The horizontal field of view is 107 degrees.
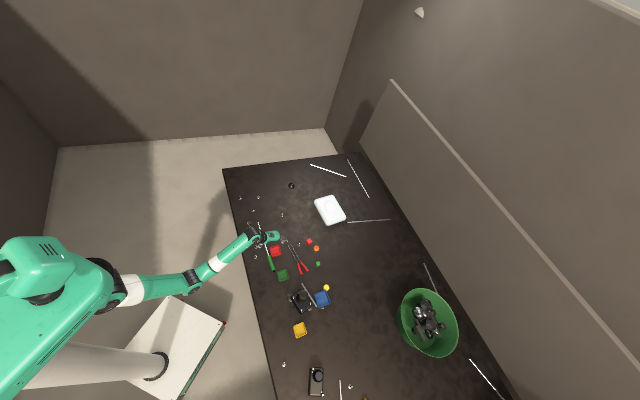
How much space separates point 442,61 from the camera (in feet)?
6.005

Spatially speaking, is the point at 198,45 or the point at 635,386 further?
the point at 198,45

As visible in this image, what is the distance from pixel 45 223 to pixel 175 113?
1.538m

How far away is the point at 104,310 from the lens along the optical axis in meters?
0.768

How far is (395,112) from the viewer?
207.6 centimetres

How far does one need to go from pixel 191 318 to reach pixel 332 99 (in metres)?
3.005

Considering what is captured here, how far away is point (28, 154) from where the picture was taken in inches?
82.18

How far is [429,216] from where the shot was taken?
1950 mm

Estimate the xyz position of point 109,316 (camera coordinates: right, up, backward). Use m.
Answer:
(-1.631, -0.903, -1.867)

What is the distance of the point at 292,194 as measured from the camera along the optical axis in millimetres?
2042

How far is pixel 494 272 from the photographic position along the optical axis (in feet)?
5.106

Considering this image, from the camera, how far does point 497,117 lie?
1564mm

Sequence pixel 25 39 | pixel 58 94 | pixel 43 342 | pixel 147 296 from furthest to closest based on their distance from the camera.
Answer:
1. pixel 58 94
2. pixel 25 39
3. pixel 147 296
4. pixel 43 342

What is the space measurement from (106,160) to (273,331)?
2627 millimetres

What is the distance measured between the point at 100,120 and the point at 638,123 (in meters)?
3.961

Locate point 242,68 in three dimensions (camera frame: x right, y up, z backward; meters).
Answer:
(-0.830, 1.408, -2.579)

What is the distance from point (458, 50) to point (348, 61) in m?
1.471

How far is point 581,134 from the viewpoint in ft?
4.047

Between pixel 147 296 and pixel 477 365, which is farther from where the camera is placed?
pixel 477 365

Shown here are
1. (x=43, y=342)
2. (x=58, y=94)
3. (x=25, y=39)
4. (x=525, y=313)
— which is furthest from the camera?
(x=58, y=94)

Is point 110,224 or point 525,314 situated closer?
point 525,314

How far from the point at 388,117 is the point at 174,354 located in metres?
2.437

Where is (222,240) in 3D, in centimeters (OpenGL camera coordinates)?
(-97.5, -40.5, -241.0)
